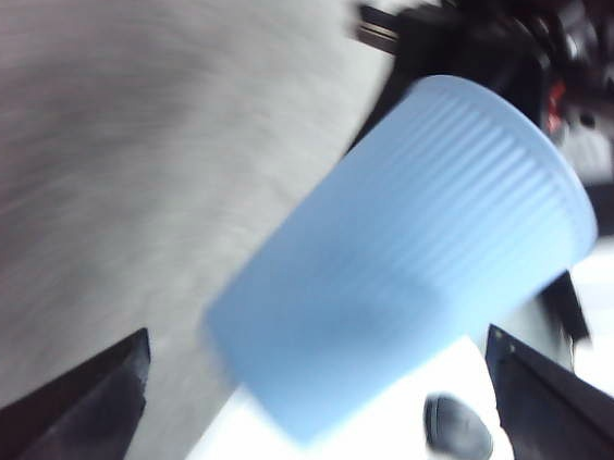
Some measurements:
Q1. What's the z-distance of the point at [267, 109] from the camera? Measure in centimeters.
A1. approx. 36.3 centimeters

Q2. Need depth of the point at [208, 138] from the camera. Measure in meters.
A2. approx. 0.310 meters

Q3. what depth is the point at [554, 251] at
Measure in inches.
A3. approx. 5.2 inches

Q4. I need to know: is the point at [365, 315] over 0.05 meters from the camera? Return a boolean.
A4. true

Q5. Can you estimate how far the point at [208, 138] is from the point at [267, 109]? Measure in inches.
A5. approx. 2.8 inches

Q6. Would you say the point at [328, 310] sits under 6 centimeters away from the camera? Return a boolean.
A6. false

